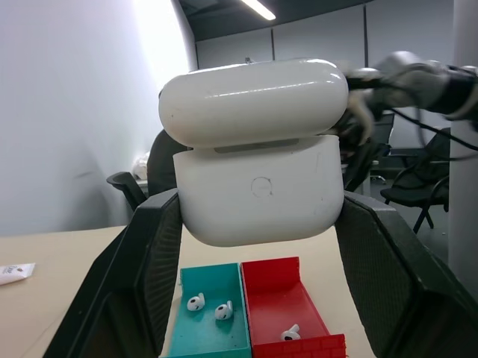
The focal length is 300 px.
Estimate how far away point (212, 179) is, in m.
0.089
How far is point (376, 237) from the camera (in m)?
0.070
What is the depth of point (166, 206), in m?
0.082
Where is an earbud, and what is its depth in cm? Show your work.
Position in the image: (196, 302)
Endpoints: (188, 308), (204, 299)
Span in the image = sqrt((204 - 188)^2 + (308 - 299)^2) = 18 px
True span ≈ 2.2 cm
Distance = focal length * true span / span in the image = 300 * 2.2 / 18 = 36.7 cm
